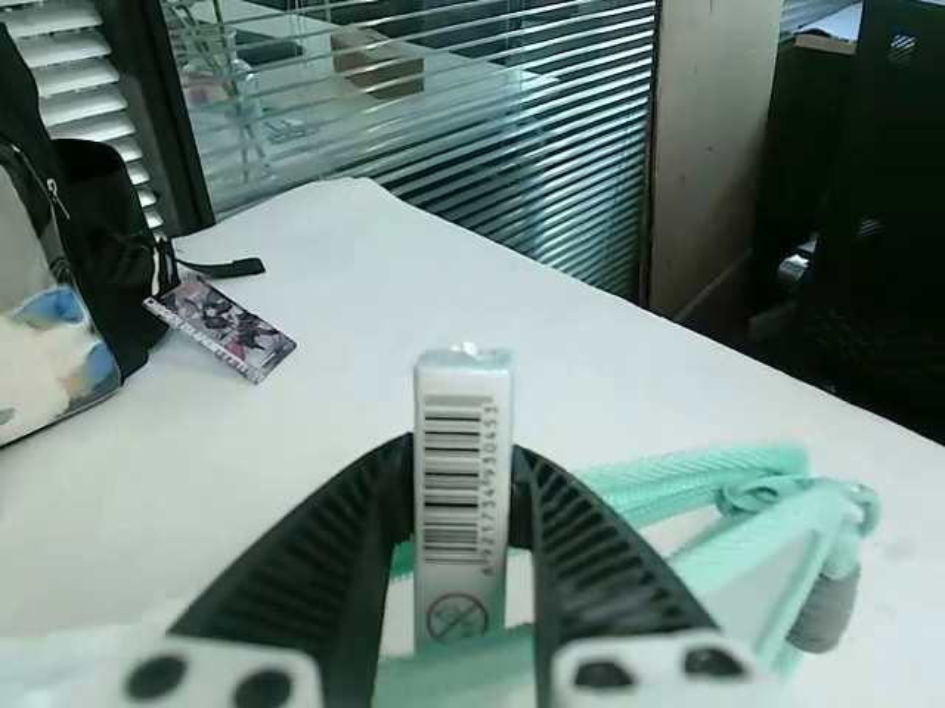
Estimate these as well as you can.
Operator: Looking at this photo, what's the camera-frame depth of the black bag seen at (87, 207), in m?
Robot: approximately 0.415 m
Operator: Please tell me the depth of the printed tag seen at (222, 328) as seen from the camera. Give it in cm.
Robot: approximately 47.2 cm
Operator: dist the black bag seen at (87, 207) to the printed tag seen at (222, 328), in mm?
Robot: approximately 111 mm
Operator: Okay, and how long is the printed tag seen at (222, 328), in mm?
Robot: approximately 94 mm
